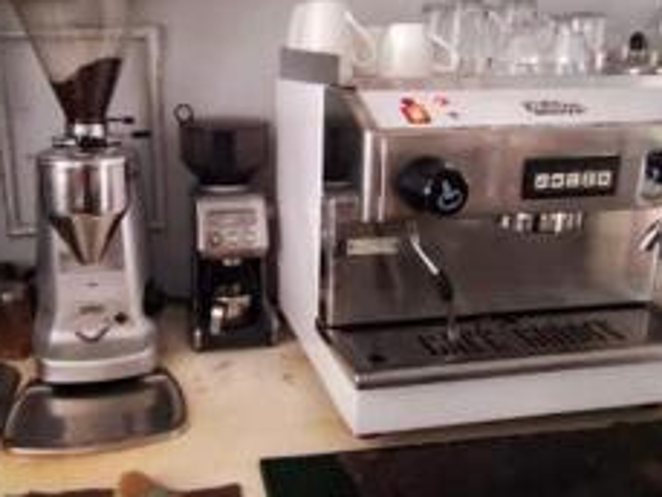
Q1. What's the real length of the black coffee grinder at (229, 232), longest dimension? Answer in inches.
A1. 12.9 inches

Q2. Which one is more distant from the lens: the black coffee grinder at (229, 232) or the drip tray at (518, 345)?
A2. the black coffee grinder

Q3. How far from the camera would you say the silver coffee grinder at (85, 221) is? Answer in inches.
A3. 37.8 inches

